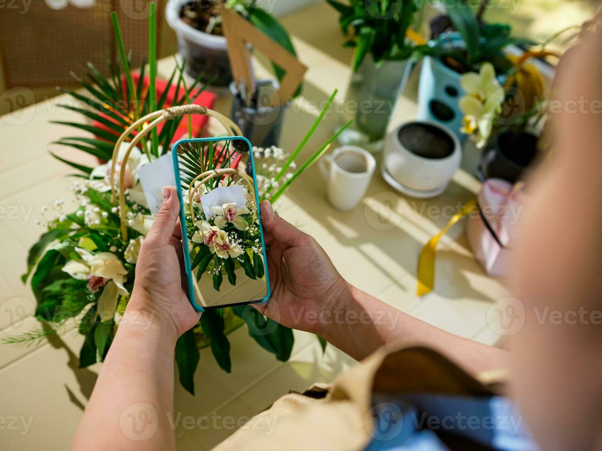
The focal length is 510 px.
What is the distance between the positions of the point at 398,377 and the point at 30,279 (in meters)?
0.65

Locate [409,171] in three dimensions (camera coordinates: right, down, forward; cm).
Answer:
(21, -10, 97)

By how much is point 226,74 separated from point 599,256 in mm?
961

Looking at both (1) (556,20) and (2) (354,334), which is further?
(1) (556,20)

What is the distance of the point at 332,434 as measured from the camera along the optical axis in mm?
367

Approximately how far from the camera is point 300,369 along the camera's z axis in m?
0.75

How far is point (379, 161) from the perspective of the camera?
3.52 feet

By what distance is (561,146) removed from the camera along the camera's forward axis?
255mm

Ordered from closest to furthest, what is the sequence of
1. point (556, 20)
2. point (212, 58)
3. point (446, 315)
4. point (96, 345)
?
point (96, 345) < point (446, 315) < point (212, 58) < point (556, 20)

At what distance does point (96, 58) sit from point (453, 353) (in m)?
1.12

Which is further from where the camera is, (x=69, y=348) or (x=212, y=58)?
(x=212, y=58)

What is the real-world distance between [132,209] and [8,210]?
0.33 m

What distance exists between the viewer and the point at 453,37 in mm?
1119

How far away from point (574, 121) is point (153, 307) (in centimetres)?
47

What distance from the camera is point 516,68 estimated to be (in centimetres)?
97

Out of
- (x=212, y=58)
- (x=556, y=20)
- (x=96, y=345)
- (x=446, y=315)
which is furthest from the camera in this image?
(x=556, y=20)

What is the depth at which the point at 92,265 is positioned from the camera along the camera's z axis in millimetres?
616

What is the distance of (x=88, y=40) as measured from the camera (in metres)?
1.23

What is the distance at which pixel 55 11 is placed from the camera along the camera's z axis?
117 cm

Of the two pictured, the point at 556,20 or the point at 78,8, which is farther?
the point at 556,20

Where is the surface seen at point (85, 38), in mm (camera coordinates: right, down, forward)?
(-523, -454, 1224)

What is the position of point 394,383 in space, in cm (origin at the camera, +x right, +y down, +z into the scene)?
(7, 12, 39)

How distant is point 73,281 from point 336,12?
3.68ft
